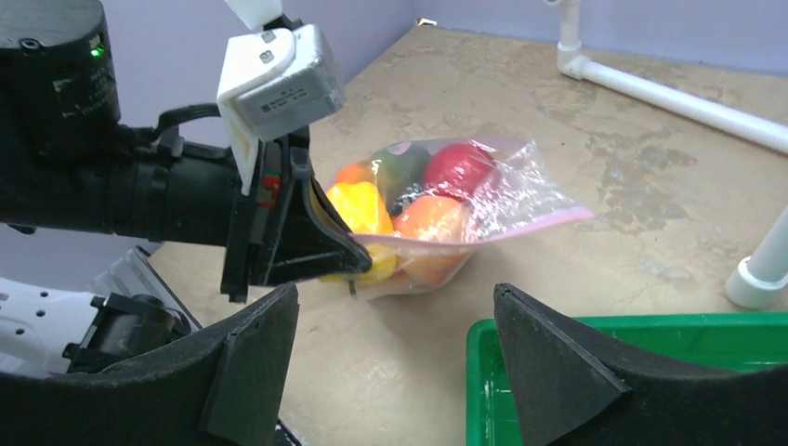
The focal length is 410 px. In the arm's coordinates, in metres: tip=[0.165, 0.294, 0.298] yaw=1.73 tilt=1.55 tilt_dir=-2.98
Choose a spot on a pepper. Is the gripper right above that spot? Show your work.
Pepper: at (357, 200)
Going straight down, the gripper lands: below the image
Offset right in the image ≈ -0.065 m
Offset up in the image ≈ 0.169 m
Image right, in the arm's axes = (cos(yaw), sin(yaw)) = (cos(1.73), sin(1.73)) = (-0.159, 0.987)
Image up, in the arm's axes = (-sin(yaw), cos(yaw)) = (-0.987, -0.159)
Move = offset right × image right + offset up × image up = -0.065 × (-0.159, 0.987) + 0.169 × (-0.987, -0.159) = (-0.156, -0.091) m
New position = tip + move = (0.165, 0.294) + (-0.156, -0.091) = (0.009, 0.203) m
Length of the move = √((-0.156)² + (-0.091)²) = 0.181 m
Lined up (within 0.02 m)? 0.181 ≥ 0.02, so no
